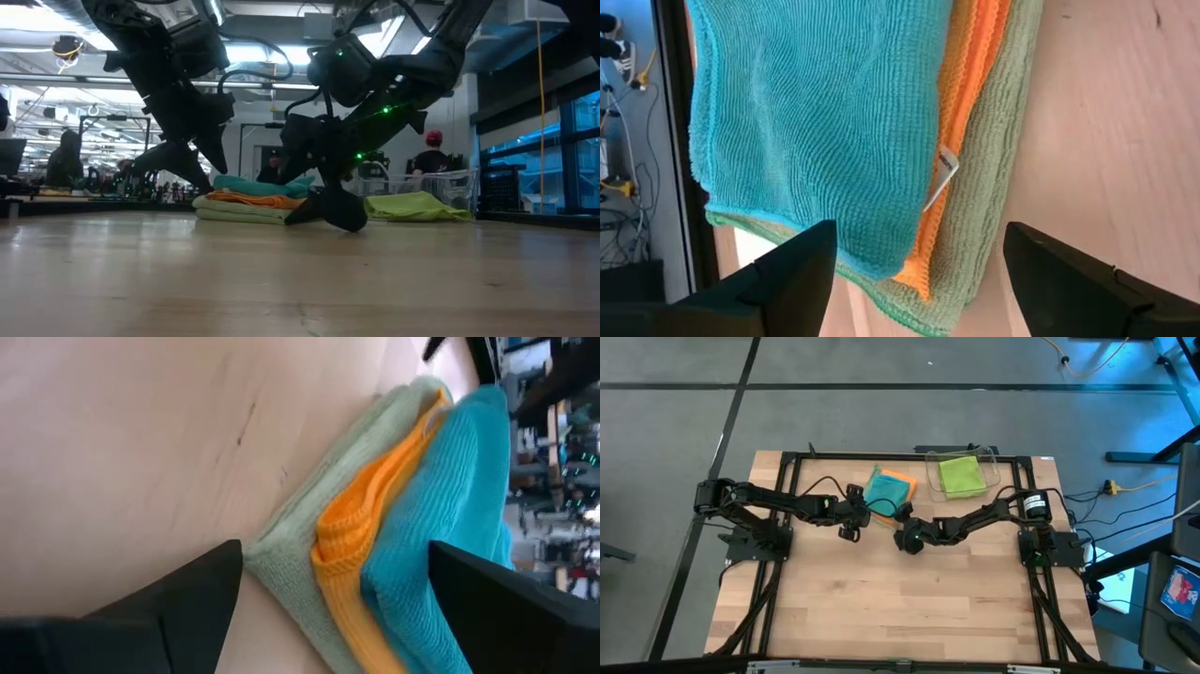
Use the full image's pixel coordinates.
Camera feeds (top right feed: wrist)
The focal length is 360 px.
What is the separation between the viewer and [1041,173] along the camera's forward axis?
147 mm

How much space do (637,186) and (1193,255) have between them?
312.0 centimetres

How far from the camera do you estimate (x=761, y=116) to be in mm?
168

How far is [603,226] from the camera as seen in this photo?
247.2 centimetres

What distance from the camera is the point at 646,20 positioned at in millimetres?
2301

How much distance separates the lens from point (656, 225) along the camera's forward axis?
7.703 feet

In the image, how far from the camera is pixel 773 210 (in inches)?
6.62

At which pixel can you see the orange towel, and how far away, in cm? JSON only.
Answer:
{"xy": [959, 92], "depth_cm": 13.2}

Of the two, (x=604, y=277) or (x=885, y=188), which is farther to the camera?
(x=604, y=277)

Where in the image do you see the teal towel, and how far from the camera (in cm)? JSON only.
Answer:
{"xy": [825, 106], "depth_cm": 14.5}

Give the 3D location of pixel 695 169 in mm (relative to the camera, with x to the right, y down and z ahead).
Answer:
(-121, 1, 207)

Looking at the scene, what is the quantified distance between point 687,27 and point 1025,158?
311 millimetres

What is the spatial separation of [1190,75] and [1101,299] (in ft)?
0.321

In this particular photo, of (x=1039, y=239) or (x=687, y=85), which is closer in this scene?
(x=1039, y=239)

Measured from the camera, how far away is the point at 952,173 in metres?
0.136

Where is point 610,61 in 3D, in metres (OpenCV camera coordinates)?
(-2.249, -0.837, 2.690)

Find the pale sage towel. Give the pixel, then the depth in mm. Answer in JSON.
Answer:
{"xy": [998, 195], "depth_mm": 148}

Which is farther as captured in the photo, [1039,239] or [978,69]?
[978,69]

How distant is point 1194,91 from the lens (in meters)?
0.119

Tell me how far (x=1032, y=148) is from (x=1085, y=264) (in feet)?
0.264
